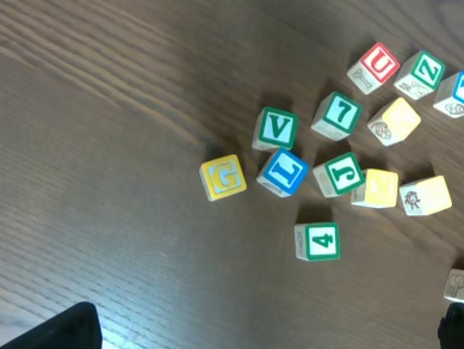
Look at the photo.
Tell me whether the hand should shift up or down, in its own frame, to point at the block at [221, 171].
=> Go down.
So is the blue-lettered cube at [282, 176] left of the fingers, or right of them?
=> Confirmed: right.
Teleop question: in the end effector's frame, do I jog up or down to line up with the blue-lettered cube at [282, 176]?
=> Move the gripper down.
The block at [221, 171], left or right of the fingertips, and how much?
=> About 37 millimetres left.
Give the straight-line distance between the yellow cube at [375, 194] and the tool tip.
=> I'd put it at 264 millimetres.
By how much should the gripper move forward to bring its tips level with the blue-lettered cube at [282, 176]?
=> 223 millimetres.
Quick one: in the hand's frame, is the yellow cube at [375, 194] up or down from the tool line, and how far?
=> The gripper should go 82 millimetres down.
